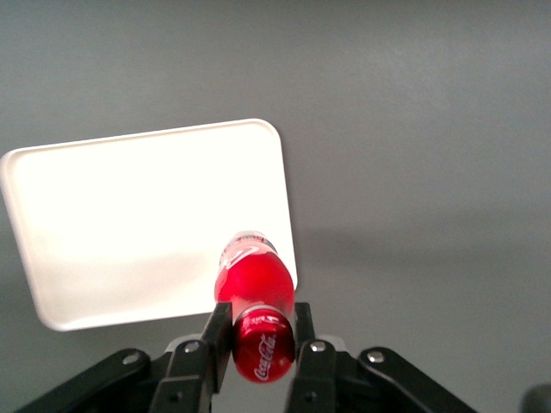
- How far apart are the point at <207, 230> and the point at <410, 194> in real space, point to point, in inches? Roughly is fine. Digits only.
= 12
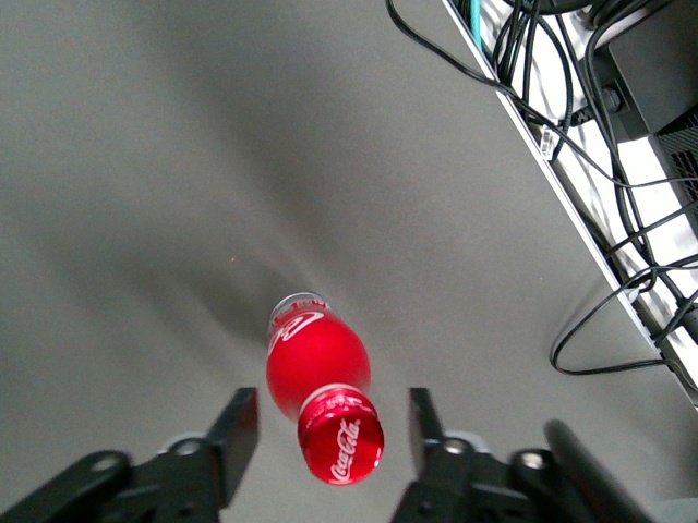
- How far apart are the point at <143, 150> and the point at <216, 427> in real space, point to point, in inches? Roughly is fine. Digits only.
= 9
